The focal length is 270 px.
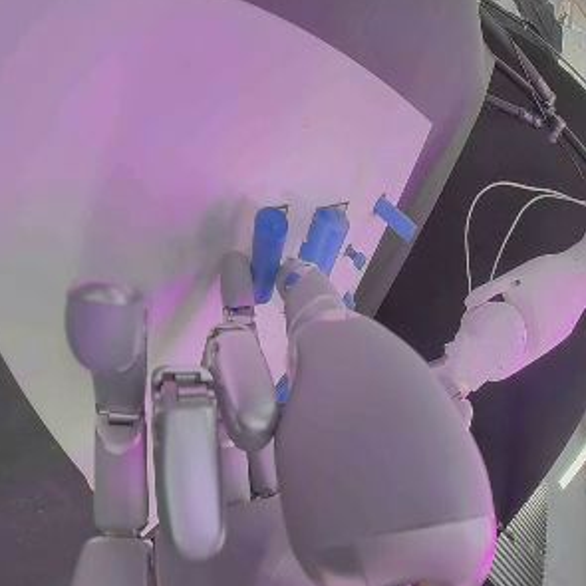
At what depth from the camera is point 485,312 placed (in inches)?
11.50

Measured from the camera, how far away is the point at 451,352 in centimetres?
31.4

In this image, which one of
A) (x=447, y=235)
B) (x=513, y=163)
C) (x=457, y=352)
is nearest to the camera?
(x=457, y=352)

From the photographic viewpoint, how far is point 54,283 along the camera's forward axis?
0.067 metres

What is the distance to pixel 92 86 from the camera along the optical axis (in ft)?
0.172

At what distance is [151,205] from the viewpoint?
8.6cm

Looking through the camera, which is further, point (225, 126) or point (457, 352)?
point (457, 352)

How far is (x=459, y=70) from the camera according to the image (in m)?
0.260

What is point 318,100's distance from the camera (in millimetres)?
123

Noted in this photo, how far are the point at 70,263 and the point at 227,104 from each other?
7.0cm

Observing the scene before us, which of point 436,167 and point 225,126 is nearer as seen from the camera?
point 225,126

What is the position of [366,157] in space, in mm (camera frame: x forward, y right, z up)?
(192, 55, 83)

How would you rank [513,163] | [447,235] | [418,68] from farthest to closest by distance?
[447,235]
[513,163]
[418,68]

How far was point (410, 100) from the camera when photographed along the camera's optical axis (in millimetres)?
202

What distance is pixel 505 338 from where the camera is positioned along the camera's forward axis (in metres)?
0.268

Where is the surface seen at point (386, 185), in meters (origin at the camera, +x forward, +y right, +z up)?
(0.253, 0.093, 0.088)

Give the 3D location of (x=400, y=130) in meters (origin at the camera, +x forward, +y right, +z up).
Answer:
(0.214, 0.094, 0.118)

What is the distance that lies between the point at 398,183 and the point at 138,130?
27.5 centimetres

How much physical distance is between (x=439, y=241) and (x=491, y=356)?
0.499m

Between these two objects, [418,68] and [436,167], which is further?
[436,167]

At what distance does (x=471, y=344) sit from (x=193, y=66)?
35.9cm

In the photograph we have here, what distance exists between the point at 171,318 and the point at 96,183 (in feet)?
0.218
